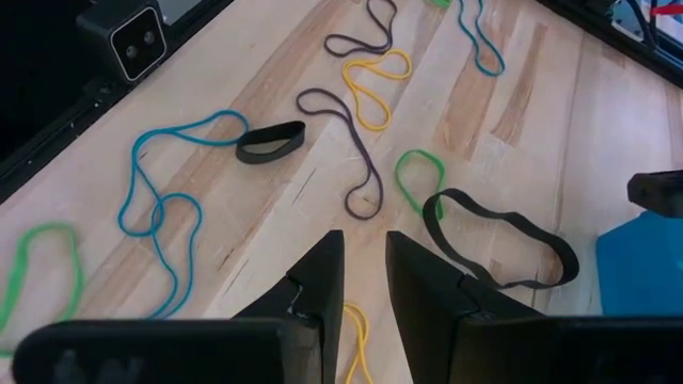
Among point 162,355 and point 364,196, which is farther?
point 364,196

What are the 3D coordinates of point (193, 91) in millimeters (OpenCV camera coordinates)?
(-118, -80, 279)

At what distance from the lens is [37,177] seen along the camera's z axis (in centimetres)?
22.2

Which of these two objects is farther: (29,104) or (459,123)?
(459,123)

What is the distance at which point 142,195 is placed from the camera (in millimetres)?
236

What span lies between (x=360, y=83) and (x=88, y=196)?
9.37 inches

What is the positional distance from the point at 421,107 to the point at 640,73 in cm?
38.3

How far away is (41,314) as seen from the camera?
19.5 cm

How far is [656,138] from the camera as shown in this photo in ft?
1.414

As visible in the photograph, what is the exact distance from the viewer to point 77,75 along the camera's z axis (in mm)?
256

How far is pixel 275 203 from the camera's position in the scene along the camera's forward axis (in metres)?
0.260

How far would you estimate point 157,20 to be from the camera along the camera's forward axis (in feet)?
0.819

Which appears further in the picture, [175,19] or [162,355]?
[175,19]

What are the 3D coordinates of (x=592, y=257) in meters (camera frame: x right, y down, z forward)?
(0.238, 0.064, 0.324)

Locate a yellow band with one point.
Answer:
(362, 336)

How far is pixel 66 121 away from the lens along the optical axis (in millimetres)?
241

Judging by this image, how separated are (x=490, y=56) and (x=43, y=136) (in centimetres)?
43.3

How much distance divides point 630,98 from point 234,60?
496mm
